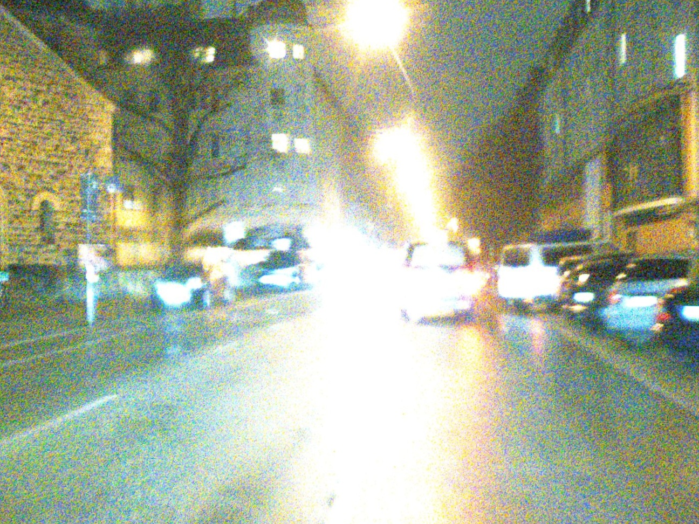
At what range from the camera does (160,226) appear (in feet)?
225

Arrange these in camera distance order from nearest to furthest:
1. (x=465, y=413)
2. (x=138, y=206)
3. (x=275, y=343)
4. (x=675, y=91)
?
(x=465, y=413) → (x=275, y=343) → (x=675, y=91) → (x=138, y=206)

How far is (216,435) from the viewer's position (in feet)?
25.3

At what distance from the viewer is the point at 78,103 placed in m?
31.3

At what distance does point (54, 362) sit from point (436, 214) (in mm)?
39643

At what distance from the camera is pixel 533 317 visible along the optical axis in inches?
997

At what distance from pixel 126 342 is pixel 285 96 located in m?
51.8

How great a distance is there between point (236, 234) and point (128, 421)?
116 ft

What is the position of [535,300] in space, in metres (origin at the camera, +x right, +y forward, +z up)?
(5.34, 25.24, -1.04)

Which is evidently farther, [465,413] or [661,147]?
[661,147]

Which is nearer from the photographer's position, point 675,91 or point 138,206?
point 675,91

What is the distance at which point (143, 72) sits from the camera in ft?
225

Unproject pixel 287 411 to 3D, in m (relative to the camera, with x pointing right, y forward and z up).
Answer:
(-0.64, 9.03, -1.47)

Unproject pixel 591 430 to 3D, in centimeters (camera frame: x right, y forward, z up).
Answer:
(222, 809, -148)

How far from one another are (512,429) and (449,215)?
143ft

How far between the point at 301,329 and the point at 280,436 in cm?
1100

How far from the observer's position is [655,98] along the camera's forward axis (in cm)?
3536

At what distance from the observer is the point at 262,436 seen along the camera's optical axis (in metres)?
7.62

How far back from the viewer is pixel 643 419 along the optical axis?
875cm

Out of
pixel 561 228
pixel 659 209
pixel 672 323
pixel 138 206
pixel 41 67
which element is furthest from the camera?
pixel 138 206

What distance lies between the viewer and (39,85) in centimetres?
2989

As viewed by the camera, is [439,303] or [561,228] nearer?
[439,303]

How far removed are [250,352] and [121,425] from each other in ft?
20.2
